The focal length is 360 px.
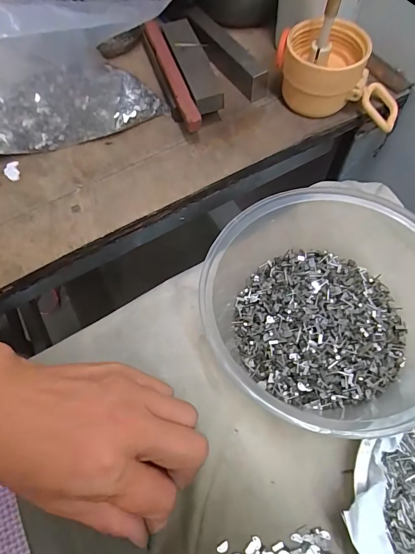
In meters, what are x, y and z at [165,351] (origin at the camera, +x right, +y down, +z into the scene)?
(-0.030, 0.053, 0.258)

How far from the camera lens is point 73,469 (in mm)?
158

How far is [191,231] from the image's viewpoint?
36.1 centimetres

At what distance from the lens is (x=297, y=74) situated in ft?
0.894

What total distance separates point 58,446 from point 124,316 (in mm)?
119

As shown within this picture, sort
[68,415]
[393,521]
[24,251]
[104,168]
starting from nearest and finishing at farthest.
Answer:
[68,415], [393,521], [24,251], [104,168]

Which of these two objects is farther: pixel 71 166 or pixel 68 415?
pixel 71 166

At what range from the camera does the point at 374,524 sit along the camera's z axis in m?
0.174

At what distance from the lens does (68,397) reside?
0.609 feet

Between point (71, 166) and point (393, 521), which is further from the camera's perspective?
point (71, 166)

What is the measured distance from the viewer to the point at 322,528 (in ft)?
0.670

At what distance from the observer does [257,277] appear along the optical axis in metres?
0.254

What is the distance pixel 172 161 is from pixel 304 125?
117 mm

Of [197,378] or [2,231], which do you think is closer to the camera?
[197,378]

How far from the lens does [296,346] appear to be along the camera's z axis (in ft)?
0.740

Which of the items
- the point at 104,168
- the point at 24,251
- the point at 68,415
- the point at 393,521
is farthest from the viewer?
the point at 104,168

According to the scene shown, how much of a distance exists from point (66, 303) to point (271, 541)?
0.241m

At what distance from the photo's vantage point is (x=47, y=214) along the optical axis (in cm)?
28.0

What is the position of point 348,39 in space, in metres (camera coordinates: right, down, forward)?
(0.111, -0.188, 0.288)

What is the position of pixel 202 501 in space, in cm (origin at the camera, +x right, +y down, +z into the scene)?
(-0.3, 13.1, 21.2)

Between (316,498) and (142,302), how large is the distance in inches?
6.79

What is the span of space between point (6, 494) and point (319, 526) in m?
0.188

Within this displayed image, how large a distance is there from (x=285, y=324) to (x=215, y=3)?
302mm
